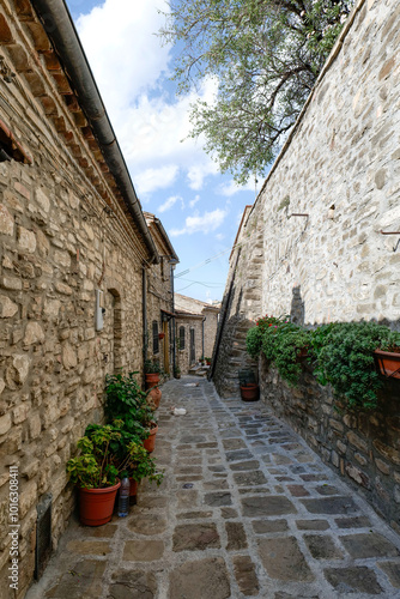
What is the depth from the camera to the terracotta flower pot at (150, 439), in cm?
407.0
